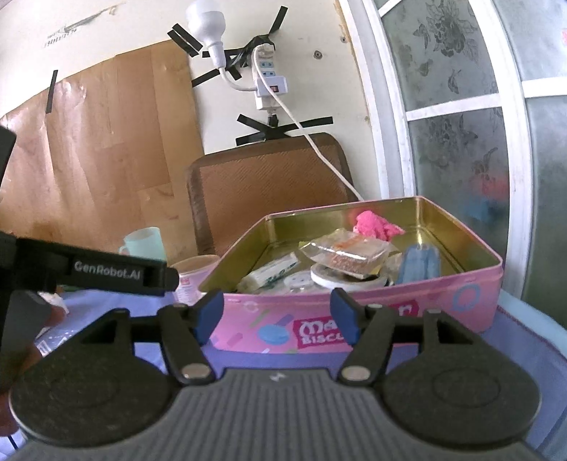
Say the depth of the spot at (473,57). [cm] -> 29.5 cm
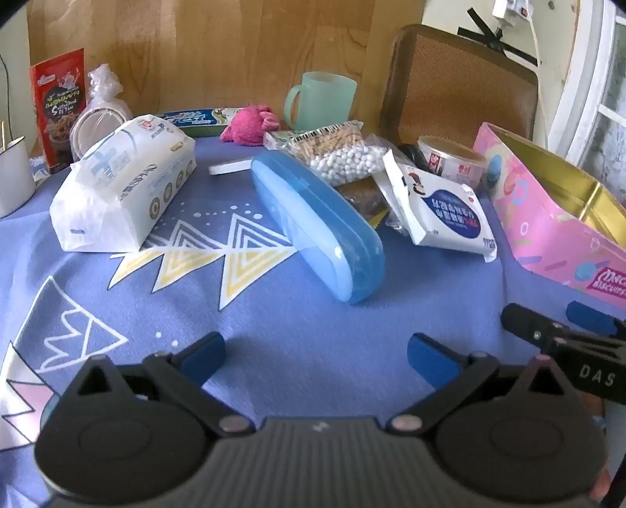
Say the depth of the spot at (418,90). [cm] -> 41.0 cm
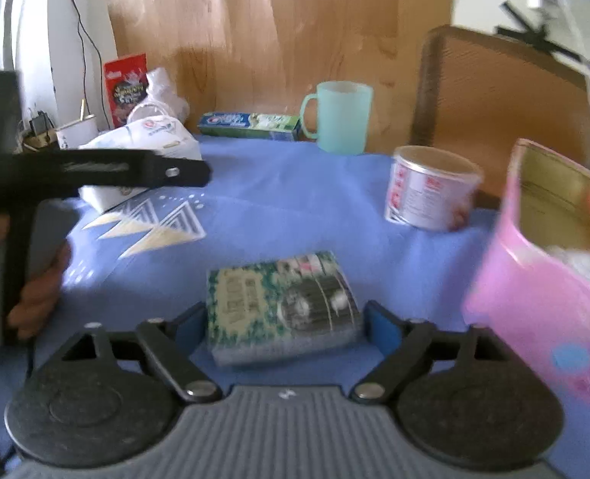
Say the depth of the spot at (455,120). [cm] -> 36.6 cm
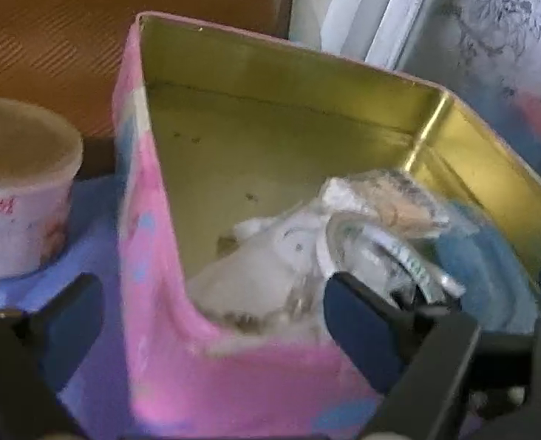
Say the depth of the spot at (244,8). [cm] -> 51.7 cm
